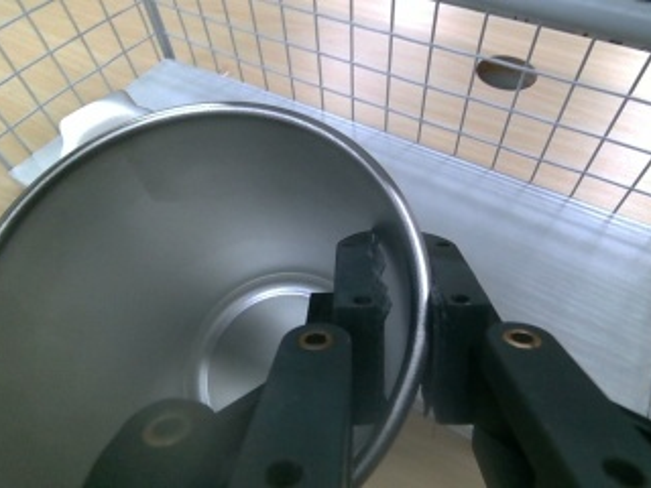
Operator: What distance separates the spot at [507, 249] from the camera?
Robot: Looking through the camera, the spot at [507, 249] is about 9.4 in away.
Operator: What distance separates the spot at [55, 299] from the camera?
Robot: Looking through the camera, the spot at [55, 299] is about 5.0 in away.
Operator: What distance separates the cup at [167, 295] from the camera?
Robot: Looking through the camera, the cup at [167, 295] is about 6.5 in away.
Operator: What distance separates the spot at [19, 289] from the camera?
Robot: Looking through the camera, the spot at [19, 289] is about 4.5 in away.
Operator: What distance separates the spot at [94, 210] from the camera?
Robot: Looking through the camera, the spot at [94, 210] is about 5.3 in away.
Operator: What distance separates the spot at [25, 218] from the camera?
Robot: Looking through the camera, the spot at [25, 218] is about 4.6 in away.
